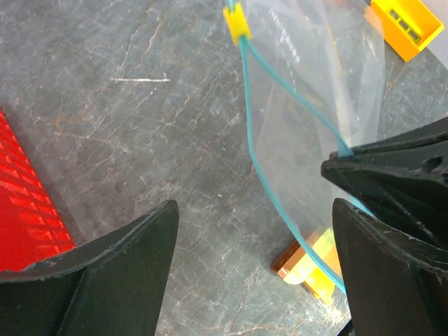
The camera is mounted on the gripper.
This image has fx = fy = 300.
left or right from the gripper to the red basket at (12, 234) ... Left.
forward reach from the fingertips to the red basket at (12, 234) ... 1.2 cm.
